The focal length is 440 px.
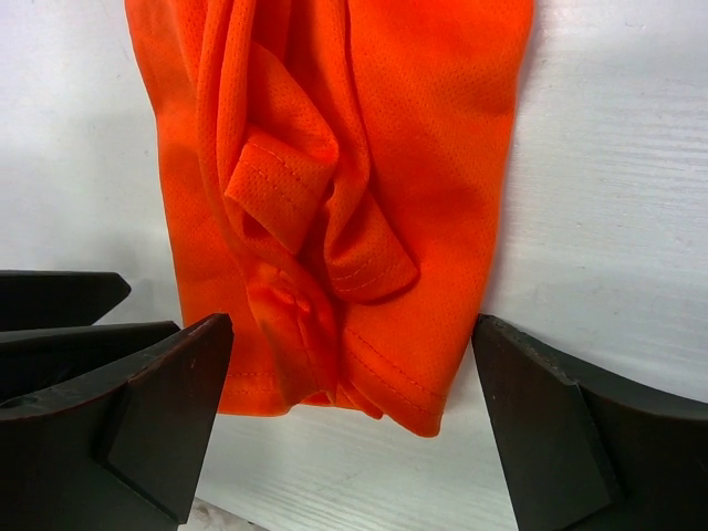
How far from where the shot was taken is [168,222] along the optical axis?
181 mm

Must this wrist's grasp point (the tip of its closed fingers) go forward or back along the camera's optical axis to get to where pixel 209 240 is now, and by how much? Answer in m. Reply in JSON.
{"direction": "forward", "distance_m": 0.026}

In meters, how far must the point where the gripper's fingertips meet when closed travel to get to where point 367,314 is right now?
0.01

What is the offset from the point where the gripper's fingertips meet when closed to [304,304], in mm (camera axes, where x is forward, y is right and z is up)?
(12, -17, 6)

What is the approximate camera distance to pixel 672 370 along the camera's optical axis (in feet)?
0.42

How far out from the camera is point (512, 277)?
0.471 ft

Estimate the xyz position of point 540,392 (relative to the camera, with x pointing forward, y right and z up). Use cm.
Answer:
(9.5, 4.2, -2.8)

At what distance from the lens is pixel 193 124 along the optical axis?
0.16m

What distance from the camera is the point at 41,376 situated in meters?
0.12

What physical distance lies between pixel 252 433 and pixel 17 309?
0.11 metres

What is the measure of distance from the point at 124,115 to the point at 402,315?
0.523 feet

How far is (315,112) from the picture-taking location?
0.14 m

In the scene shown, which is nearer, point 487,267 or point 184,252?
point 487,267

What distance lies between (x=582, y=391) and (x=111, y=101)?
0.22 meters

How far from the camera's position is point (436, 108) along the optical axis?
12.8 centimetres

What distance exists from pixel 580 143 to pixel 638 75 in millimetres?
22

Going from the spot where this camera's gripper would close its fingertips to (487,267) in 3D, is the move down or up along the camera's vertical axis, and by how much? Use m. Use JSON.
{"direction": "up", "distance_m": 0.020}

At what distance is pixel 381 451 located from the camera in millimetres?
175

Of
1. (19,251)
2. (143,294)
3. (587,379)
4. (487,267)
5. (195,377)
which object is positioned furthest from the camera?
(19,251)

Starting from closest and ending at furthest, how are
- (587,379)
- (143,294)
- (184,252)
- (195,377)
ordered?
(587,379) < (195,377) < (184,252) < (143,294)

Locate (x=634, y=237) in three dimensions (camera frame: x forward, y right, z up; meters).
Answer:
(0.128, 0.084, 0.008)

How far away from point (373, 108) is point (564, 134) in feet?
0.19

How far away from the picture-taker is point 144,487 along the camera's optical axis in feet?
0.30

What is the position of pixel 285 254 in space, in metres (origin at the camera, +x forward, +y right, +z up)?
(0.145, -0.021, 0.003)

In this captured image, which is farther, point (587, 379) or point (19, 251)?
point (19, 251)

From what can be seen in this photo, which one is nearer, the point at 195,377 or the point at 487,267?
the point at 195,377

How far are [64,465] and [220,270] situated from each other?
0.11 m
